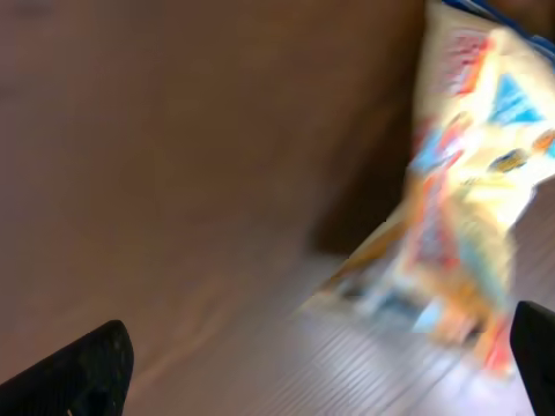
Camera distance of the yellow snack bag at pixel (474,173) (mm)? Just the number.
210
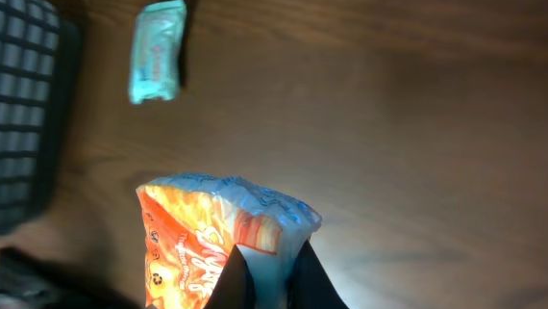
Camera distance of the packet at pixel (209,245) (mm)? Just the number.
99
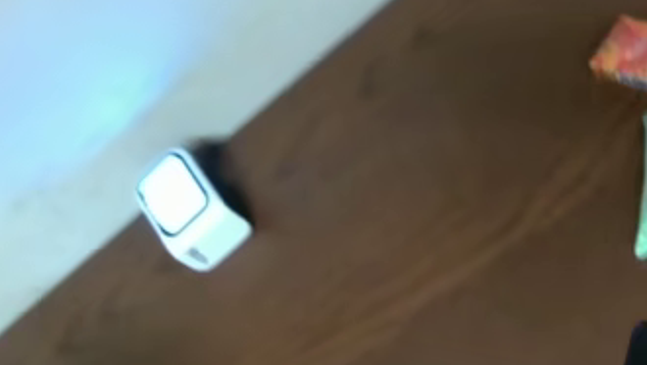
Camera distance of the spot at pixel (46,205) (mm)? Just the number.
805
